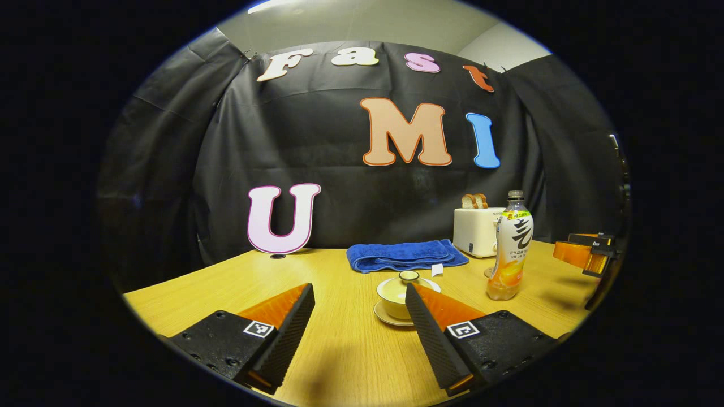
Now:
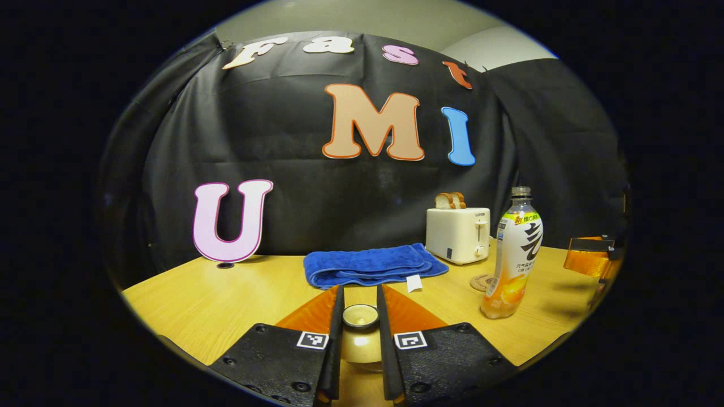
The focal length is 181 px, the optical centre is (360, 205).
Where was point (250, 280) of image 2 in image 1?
[301, 268]
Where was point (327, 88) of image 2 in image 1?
[361, 102]
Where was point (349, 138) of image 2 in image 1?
[385, 147]
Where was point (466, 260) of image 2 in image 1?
[485, 254]
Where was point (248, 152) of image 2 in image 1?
[296, 159]
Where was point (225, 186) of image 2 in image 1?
[277, 189]
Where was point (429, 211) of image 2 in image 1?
[456, 211]
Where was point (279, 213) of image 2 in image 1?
[325, 212]
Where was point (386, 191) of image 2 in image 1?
[418, 193]
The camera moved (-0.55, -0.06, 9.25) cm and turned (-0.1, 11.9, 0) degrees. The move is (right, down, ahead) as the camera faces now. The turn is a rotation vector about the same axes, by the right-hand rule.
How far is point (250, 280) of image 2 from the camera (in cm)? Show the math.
Match in image 1: (301, 268)
Lens distortion: too large to triangulate
Depth by eye ≈ 32.2 cm
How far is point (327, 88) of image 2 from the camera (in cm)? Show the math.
Match in image 1: (361, 102)
Lens distortion: too large to triangulate
Depth by eye ≈ 49.8 cm
